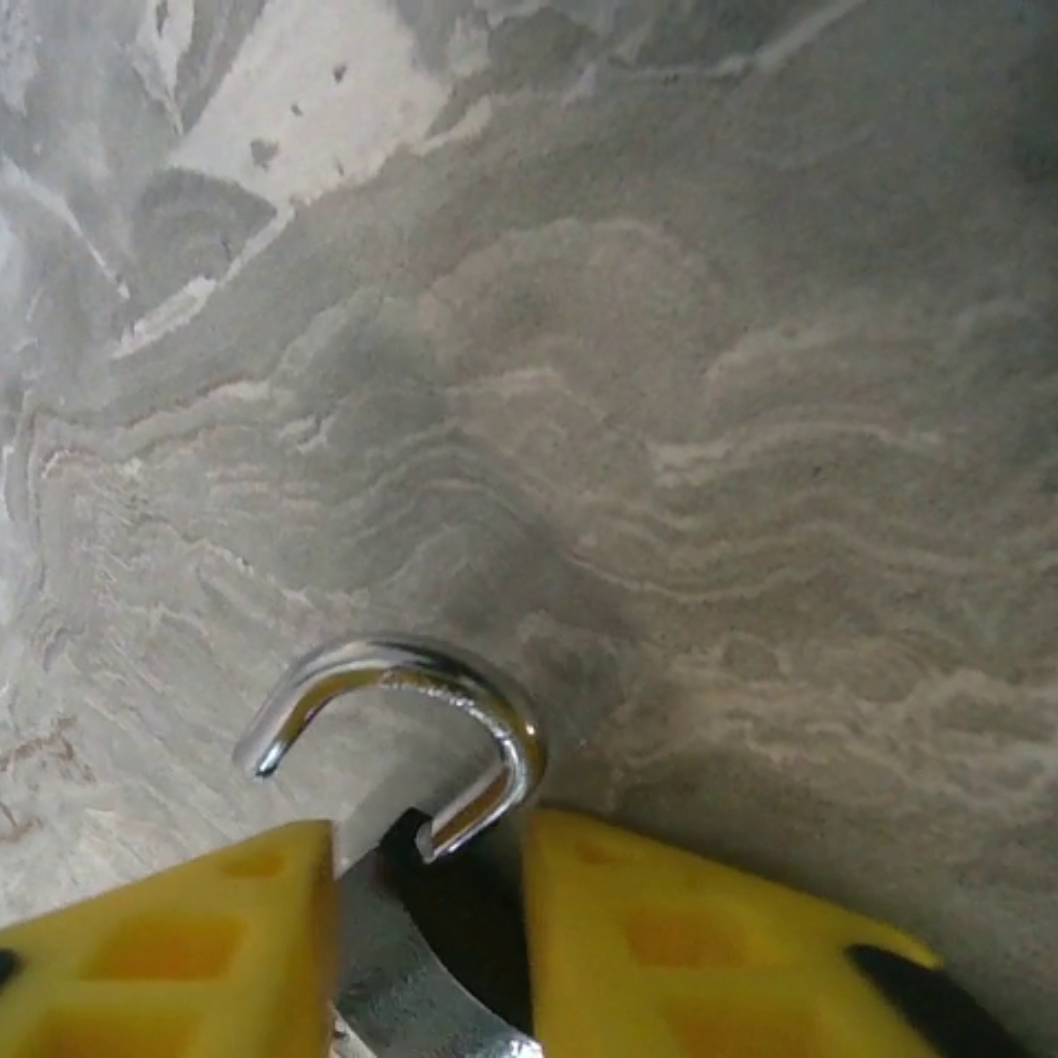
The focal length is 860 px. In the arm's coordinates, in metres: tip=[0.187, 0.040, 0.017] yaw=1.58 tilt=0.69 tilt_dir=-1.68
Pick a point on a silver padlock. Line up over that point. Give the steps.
Silver padlock: pixel (426, 990)
Where the gripper would land: (433, 855)
Gap right in the image ≈ 0.004 m
Gap up in the image ≈ -0.012 m
Image right, in the arm's axes = (cos(yaw), sin(yaw)) = (cos(1.58), sin(1.58)) = (-0.009, 1.000)
Image up, in the arm's axes = (-sin(yaw), cos(yaw)) = (-1.000, -0.009)
Move = gap right · image right + gap up · image up = 0.004 · (-0.009, 1.000) + (-0.012) · (-1.000, -0.009) = (0.012, 0.004) m
New position = tip + move = (0.187, 0.040) + (0.012, 0.004) = (0.199, 0.044) m
Distance to move = √(0.012² + 0.004²) = 0.013 m
Lined up before the move (within 0.02 m)? 0.013 < 0.02, so yes
